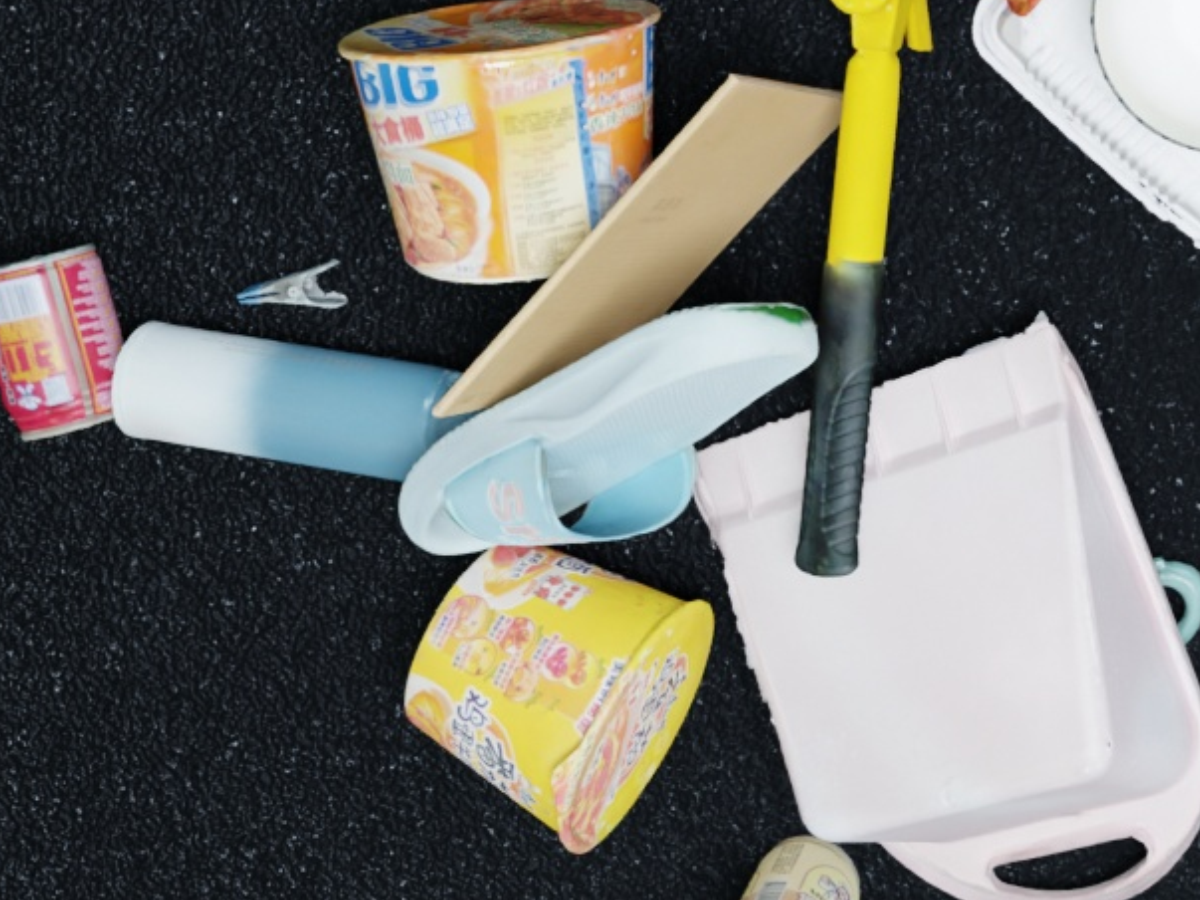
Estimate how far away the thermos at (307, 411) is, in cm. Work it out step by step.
Edge pixels: (113, 366), (458, 423)
Physical size across the view ~ 18.4 cm
Size in pixels = sqrt((458 - 113)**2 + (423 - 366)**2) = 350 px
Focal length ~ 1830 px
Distance from the camera = focal length * physical size / size in pixels = 1830 * 18.4 / 350 = 96.2 cm
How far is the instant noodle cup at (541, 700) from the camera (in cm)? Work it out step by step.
Edge pixels: (701, 599), (575, 853)
Physical size across the view ~ 14.4 cm
Size in pixels = sqrt((701 - 575)**2 + (853 - 599)**2) = 284 px
Distance from the camera = focal length * physical size / size in pixels = 1830 * 14.4 / 284 = 92.8 cm
